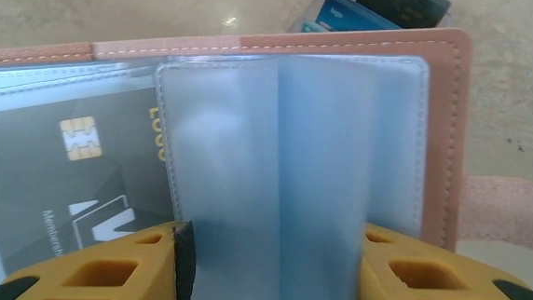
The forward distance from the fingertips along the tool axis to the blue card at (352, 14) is 0.241 m.
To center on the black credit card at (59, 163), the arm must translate left.
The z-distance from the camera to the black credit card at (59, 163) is 0.095 m.
